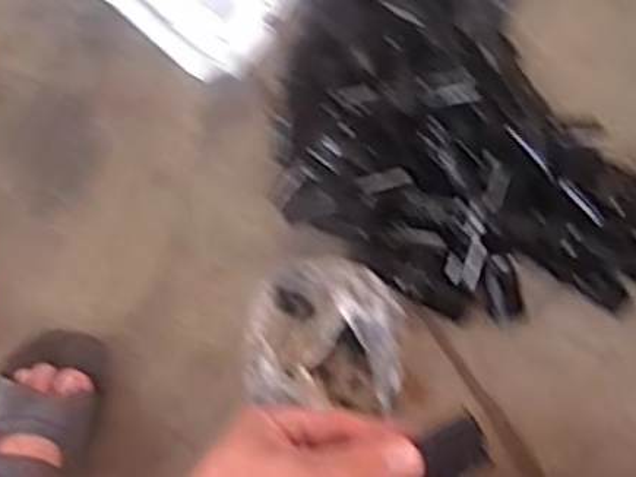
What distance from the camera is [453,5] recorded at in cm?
89.0

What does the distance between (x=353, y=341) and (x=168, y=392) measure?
0.617 ft

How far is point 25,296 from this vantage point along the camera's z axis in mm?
812

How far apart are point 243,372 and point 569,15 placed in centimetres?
51.8

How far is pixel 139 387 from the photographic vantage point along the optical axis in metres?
0.817

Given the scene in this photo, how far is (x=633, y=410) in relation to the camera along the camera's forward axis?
0.862 metres

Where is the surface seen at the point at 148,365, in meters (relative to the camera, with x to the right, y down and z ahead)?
(-0.166, 0.124, 0.823)

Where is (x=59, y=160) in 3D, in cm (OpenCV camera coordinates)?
(-26.7, -8.1, 86.3)

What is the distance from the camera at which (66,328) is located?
81.2 cm

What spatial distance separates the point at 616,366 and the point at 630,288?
8.0 centimetres

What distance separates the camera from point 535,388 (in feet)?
2.808

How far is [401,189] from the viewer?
828 mm

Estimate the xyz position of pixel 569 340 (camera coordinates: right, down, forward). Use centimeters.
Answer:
(25.4, 10.3, 86.3)

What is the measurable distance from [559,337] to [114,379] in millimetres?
445

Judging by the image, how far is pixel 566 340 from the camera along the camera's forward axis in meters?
0.862

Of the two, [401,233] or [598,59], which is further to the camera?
[598,59]

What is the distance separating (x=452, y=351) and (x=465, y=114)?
0.770 ft

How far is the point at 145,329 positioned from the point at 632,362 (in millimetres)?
491

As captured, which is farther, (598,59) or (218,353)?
(598,59)

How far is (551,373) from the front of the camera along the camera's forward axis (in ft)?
2.823

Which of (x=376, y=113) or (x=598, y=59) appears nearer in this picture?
(x=376, y=113)
